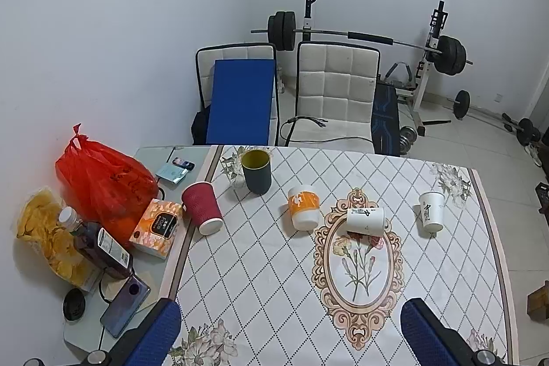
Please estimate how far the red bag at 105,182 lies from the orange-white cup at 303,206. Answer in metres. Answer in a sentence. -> The red bag at 105,182 and the orange-white cup at 303,206 are 0.487 metres apart.
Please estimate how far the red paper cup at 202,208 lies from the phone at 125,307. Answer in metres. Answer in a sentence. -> The red paper cup at 202,208 and the phone at 125,307 are 0.308 metres apart.
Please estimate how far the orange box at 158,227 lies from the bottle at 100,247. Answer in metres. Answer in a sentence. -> The orange box at 158,227 and the bottle at 100,247 are 0.160 metres apart.
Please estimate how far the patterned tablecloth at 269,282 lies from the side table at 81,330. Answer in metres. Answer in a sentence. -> The patterned tablecloth at 269,282 and the side table at 81,330 are 0.517 metres apart.
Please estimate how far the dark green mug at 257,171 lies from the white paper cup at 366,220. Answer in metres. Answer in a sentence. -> The dark green mug at 257,171 and the white paper cup at 366,220 are 0.282 metres apart.
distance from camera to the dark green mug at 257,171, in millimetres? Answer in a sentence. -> The range from the camera to the dark green mug at 257,171 is 638 millimetres.
